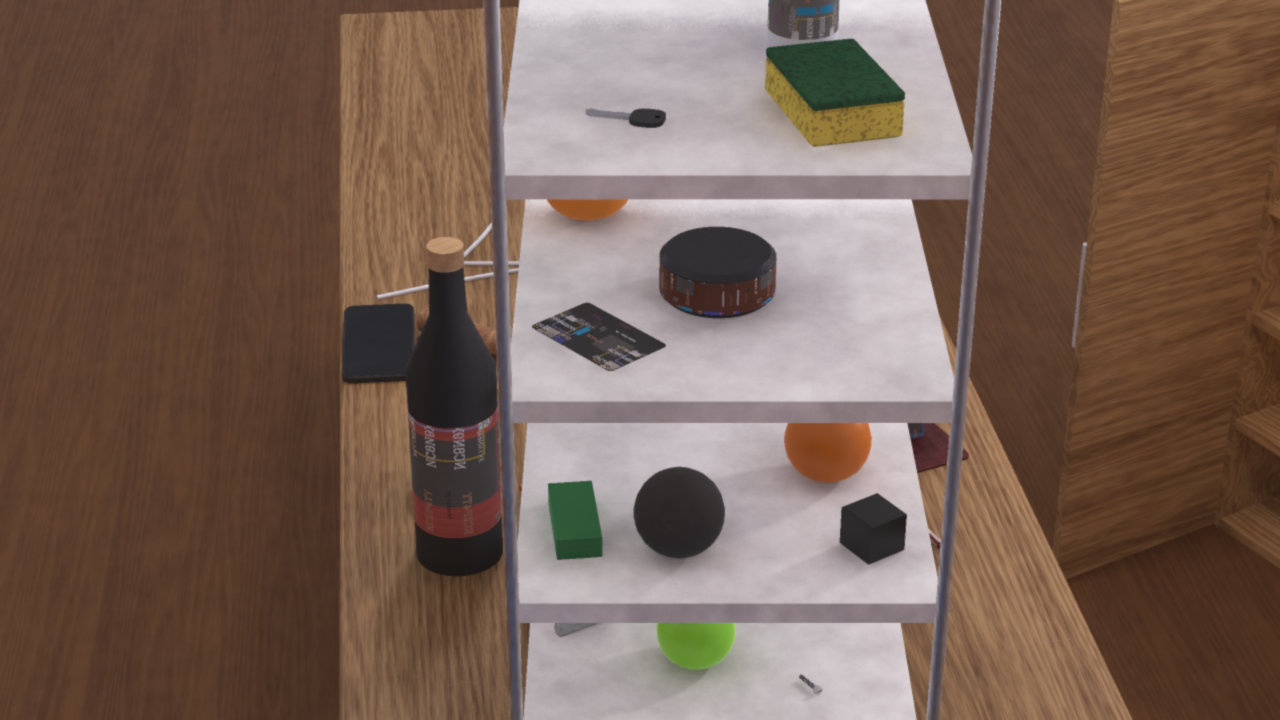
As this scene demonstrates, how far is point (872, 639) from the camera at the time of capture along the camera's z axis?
1.832 meters

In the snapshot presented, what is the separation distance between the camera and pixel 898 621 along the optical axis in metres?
1.601

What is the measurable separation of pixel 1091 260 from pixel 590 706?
133.6cm

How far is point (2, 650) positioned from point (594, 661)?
145.1cm

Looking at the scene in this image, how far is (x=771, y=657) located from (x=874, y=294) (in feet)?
1.120

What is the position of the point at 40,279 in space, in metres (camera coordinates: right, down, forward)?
(-1.044, -0.140, 3.910)

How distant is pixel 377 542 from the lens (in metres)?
1.981

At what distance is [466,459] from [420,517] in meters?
0.080

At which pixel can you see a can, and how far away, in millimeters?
(717, 272), 1594 millimeters

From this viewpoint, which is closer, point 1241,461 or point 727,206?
point 727,206

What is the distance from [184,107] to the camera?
4552 mm

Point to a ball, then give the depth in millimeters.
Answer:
(679, 512), 1600 millimeters

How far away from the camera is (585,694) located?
5.808 feet

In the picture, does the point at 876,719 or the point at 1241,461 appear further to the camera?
the point at 1241,461

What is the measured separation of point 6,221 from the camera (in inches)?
161.64

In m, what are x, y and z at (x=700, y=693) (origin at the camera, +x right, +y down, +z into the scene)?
(0.048, 0.263, 1.771)

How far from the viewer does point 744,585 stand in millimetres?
1612

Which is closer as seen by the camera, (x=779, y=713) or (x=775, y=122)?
(x=775, y=122)

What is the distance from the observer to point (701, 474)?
5.331 ft
